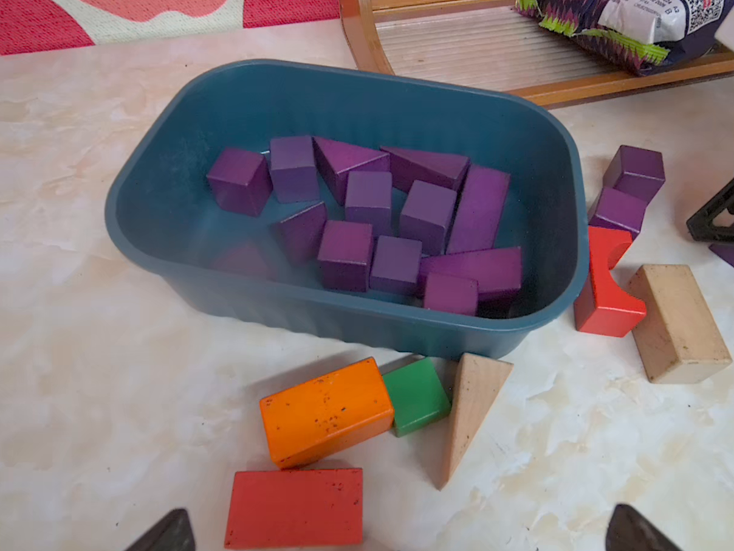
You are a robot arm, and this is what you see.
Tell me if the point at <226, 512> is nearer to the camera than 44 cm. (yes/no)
yes
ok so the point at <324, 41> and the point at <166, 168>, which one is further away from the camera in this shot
point at <324, 41>
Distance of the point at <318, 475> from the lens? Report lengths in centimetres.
19.0
